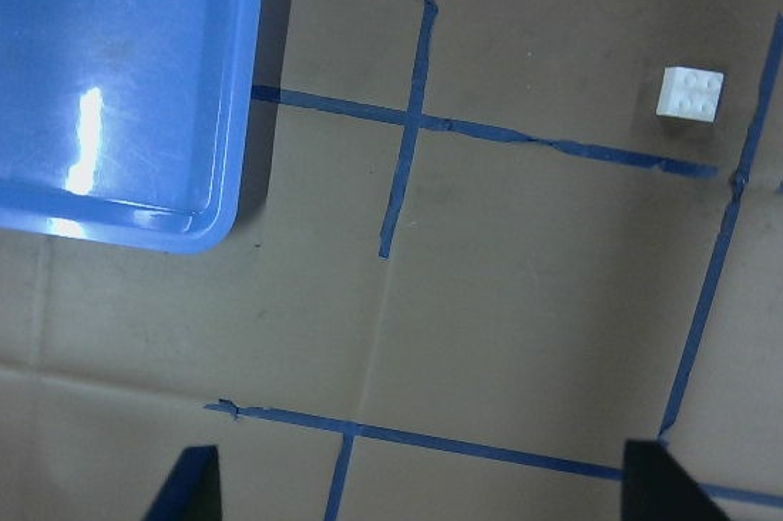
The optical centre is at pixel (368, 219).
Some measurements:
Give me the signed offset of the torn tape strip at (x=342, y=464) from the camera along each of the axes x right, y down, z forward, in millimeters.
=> (-21, 192, 517)
